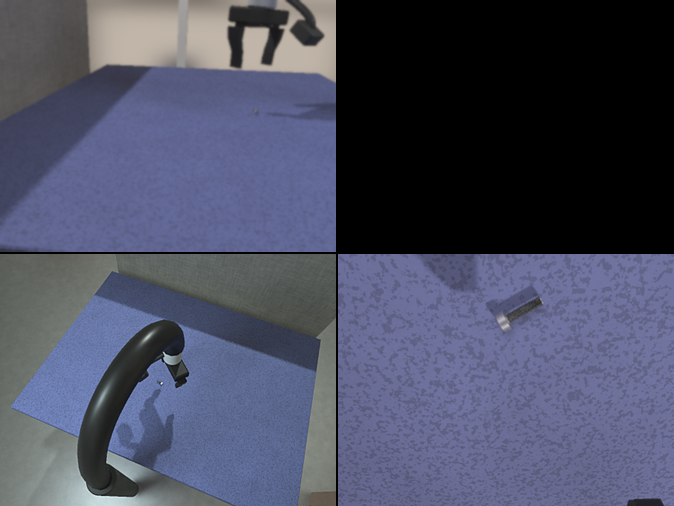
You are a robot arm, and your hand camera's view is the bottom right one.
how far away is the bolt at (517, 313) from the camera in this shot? Roughly 5.9 inches
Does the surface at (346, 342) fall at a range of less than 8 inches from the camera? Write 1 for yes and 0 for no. 1
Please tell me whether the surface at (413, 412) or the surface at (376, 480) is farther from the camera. The surface at (376, 480)
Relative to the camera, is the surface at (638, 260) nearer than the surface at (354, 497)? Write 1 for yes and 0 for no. 1
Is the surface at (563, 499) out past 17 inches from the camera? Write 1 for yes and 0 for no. 0
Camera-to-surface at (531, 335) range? Roughly 6.4 inches
